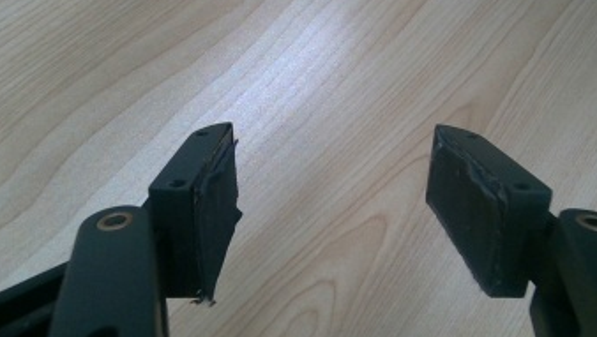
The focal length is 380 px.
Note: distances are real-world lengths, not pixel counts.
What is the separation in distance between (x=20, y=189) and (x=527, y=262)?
176mm

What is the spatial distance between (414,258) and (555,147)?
102 mm

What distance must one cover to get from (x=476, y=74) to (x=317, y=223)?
12.0 centimetres

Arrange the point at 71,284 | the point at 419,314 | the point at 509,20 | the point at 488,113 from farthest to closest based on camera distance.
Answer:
the point at 509,20 > the point at 488,113 > the point at 419,314 > the point at 71,284

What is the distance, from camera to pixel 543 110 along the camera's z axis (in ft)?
0.664

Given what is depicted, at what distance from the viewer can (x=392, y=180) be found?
0.178m

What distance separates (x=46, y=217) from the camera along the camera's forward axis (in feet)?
0.501

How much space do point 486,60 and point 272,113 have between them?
12.4cm

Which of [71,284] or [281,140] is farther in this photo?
[281,140]

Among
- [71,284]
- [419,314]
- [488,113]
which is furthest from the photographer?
[488,113]

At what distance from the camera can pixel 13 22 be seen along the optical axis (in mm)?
174

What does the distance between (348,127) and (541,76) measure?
12.0cm

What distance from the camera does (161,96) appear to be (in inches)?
6.85

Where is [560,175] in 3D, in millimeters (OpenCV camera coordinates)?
(135, 4, 192)

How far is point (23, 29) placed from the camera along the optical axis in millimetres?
174

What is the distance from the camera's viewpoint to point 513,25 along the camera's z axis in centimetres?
21.7

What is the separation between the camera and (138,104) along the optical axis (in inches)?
6.74

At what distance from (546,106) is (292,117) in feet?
0.461

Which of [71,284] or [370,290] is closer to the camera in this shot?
[71,284]

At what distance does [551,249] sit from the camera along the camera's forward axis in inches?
2.86

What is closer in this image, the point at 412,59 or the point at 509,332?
the point at 509,332

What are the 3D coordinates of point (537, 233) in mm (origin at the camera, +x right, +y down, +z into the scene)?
(49, 13, 77)

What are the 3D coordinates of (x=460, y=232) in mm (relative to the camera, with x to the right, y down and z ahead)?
(41, 16, 95)
